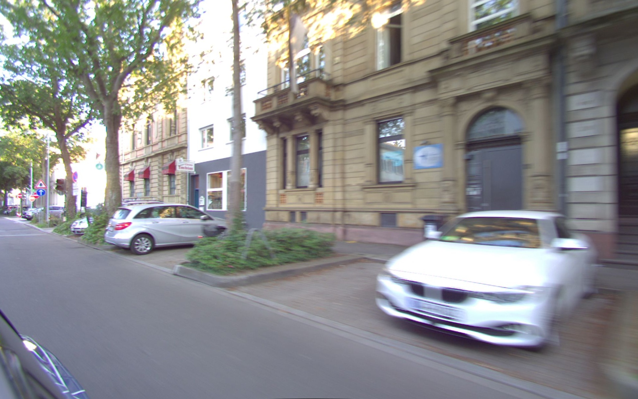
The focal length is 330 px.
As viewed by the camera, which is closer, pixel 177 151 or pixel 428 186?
pixel 428 186

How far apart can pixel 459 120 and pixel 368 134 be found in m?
3.12

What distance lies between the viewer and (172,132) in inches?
912

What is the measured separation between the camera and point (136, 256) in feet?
32.6

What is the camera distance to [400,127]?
1161 cm

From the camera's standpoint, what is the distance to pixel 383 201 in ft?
36.7

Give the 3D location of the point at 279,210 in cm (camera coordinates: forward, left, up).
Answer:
(1468, 153, -52)

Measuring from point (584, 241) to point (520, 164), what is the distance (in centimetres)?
542

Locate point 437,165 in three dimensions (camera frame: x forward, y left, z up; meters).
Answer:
(9.99, -3.72, 0.97)

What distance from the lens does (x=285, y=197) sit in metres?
14.7

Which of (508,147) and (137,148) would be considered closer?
(508,147)

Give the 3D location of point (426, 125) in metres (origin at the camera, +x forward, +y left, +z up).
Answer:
(10.24, -3.48, 2.19)

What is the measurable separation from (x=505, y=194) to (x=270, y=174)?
9.59 metres

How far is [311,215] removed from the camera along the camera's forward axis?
521 inches

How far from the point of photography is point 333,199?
12.6 metres

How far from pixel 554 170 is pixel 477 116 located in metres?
2.48

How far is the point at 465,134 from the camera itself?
9.45m

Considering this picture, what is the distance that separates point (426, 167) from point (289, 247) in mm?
5019

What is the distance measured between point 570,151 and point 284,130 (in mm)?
10067

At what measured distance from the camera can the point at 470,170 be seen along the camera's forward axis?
31.0ft

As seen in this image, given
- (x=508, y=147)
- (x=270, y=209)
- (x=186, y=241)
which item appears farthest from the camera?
(x=270, y=209)

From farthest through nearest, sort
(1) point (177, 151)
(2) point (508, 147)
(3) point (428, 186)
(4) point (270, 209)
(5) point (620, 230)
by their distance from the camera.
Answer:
1. (1) point (177, 151)
2. (4) point (270, 209)
3. (3) point (428, 186)
4. (2) point (508, 147)
5. (5) point (620, 230)

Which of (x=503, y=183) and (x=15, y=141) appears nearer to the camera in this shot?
(x=503, y=183)
